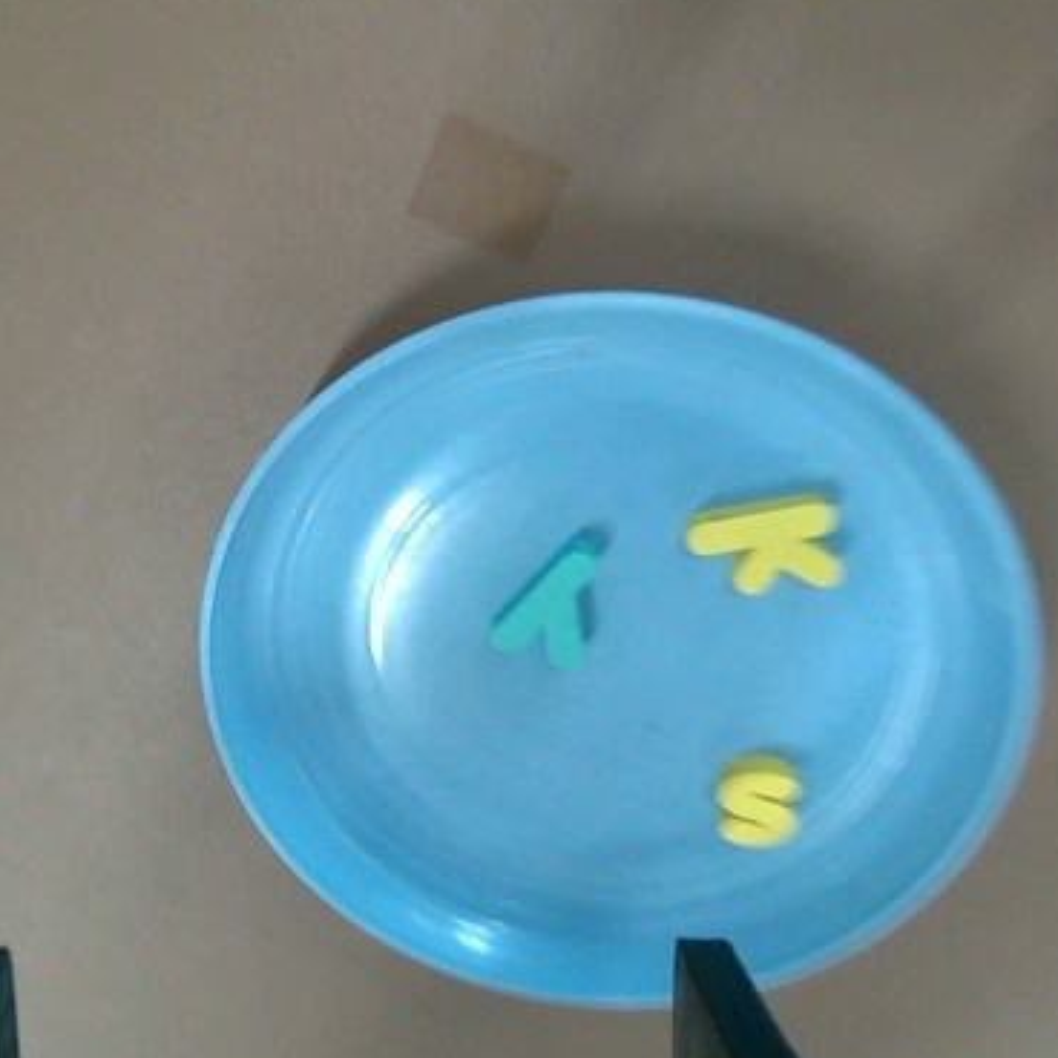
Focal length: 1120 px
To pick up the blue plate at x=355, y=823, how wide is it across? A rough figure will do. Measured across, the blue plate at x=355, y=823 comes to 20 centimetres.
